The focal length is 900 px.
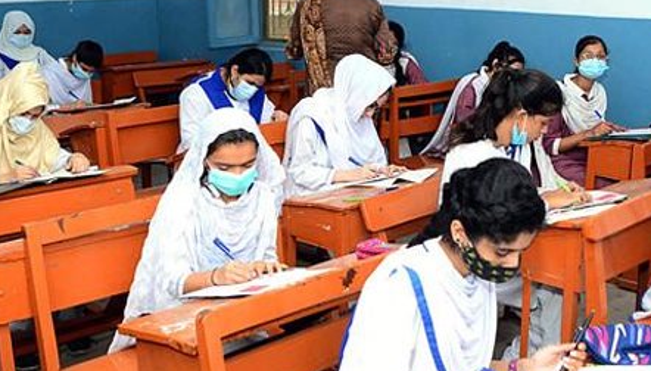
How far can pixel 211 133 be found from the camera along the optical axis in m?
2.82

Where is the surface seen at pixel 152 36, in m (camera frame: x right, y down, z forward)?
(-1.73, -1.50, 9.18)

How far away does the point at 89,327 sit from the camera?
3870 mm

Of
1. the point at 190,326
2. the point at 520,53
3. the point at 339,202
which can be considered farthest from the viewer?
the point at 520,53

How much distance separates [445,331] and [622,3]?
4.18m

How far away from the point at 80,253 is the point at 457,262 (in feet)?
4.83

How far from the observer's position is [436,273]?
1.86 meters

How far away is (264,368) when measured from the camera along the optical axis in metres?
2.27

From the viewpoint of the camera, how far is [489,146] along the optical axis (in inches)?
127

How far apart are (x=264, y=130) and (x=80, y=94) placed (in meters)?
2.78

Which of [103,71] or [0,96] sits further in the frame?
[103,71]

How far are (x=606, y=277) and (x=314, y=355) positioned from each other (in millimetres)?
1083

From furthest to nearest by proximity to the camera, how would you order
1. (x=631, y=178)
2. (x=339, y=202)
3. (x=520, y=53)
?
1. (x=520, y=53)
2. (x=631, y=178)
3. (x=339, y=202)

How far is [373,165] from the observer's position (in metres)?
4.15

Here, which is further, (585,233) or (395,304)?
(585,233)

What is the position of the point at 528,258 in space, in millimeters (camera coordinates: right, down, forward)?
(699, 251, 3079)

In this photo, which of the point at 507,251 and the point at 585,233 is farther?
the point at 585,233

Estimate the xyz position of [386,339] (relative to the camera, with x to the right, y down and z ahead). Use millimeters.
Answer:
(121, 305, 1777)

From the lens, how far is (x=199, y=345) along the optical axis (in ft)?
6.44

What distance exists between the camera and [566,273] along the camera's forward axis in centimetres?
295

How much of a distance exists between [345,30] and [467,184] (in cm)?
375

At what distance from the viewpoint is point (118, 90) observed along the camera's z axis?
7742 millimetres

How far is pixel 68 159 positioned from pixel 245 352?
228cm
